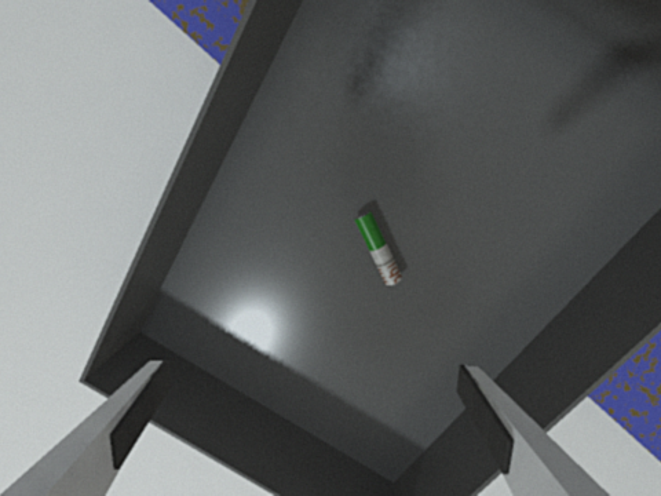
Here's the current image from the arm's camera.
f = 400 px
The camera depth at the bin located at (484,210) is 21.9 centimetres.
In the comparison between the spot at (131,201) and the spot at (534,84), the closer to the camera is the spot at (534,84).
Looking through the camera, the battery located at (378,248) is about 22.3 centimetres away.
Measured from the camera, the spot at (51,19) is 22.1 centimetres away.
Looking through the camera, the spot at (132,32) is about 21.7 centimetres away.
From the lens, the spot at (413,35) is about 19.7 centimetres away.
